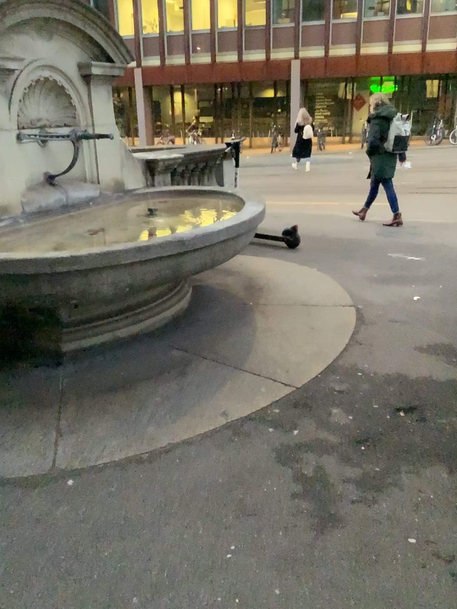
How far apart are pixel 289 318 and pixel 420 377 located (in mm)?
1174

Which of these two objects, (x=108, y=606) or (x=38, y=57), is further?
(x=38, y=57)

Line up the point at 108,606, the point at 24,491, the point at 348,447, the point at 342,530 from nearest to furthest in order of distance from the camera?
the point at 108,606 < the point at 342,530 < the point at 24,491 < the point at 348,447

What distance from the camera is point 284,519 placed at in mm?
2214

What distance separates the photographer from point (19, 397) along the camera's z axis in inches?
127

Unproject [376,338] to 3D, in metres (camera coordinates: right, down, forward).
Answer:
(0.99, 0.23, 3.99)

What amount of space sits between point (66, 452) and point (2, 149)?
2156 mm

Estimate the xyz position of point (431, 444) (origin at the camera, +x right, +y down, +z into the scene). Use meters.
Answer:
(0.93, 0.64, 2.70)

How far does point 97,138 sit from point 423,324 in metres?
2.94

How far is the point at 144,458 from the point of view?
2634 mm

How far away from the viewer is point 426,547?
2052mm

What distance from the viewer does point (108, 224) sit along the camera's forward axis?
4.37m

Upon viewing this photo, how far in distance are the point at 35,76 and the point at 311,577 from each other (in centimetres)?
361

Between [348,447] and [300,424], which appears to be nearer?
[348,447]

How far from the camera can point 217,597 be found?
185 centimetres

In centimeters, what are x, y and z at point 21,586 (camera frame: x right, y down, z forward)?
(-67, 92, 192)

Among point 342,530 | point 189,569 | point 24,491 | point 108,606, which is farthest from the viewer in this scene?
point 24,491

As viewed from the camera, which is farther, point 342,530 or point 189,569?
point 342,530

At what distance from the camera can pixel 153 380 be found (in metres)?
3.40

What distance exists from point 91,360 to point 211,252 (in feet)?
3.37

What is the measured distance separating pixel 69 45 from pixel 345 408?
3226 millimetres

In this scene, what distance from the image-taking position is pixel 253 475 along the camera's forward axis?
8.20 feet

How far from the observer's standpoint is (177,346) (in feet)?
12.7
